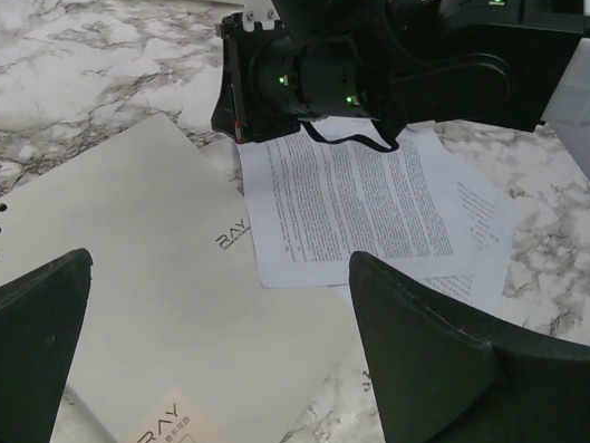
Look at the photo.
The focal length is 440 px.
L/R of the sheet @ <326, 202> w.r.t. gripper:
right
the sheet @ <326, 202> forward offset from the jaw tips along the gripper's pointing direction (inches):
9.3
